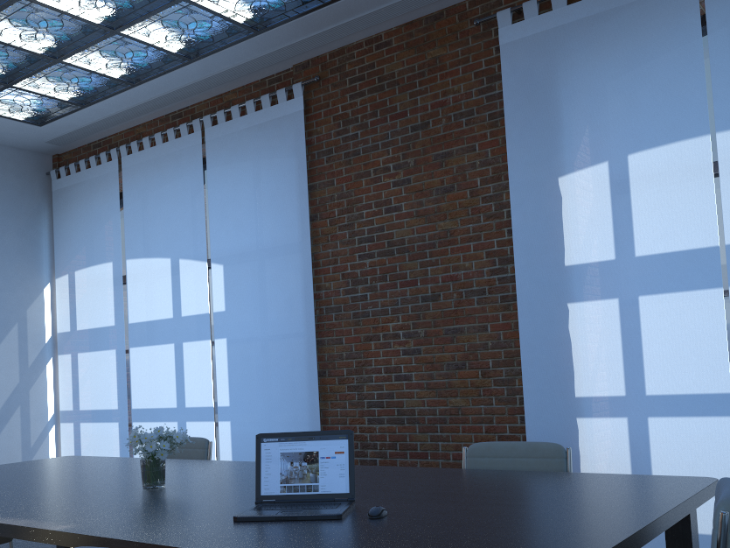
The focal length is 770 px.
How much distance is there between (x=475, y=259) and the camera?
5.68 meters

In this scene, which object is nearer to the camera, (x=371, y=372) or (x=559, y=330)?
(x=559, y=330)

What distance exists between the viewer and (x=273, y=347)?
21.9ft

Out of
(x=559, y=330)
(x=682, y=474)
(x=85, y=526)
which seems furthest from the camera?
(x=559, y=330)

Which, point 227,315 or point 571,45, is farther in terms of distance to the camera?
point 227,315

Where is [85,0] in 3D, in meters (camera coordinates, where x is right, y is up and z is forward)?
(-1.97, 1.91, 5.55)

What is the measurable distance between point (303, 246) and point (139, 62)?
2.08 metres

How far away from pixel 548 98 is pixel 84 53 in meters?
3.73

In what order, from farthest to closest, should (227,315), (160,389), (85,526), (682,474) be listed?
1. (160,389)
2. (227,315)
3. (682,474)
4. (85,526)

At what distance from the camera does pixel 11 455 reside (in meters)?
8.10

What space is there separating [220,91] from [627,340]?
4426mm

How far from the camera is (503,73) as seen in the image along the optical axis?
5578 mm

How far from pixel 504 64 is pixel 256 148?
2407mm

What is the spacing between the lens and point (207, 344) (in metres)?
7.17

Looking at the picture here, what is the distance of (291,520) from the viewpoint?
8.59 ft

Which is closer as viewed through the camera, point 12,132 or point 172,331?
point 172,331

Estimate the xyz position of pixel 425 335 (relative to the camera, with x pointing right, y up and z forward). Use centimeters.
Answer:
(46, -47, 588)

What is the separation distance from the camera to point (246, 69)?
22.6 ft

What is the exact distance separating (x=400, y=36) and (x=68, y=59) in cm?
274

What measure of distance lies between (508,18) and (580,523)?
4.13 meters

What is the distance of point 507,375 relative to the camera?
17.9 ft

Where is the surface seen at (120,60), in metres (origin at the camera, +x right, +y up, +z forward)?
(-2.05, 1.78, 6.59)

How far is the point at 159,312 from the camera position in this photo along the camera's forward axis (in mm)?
7608
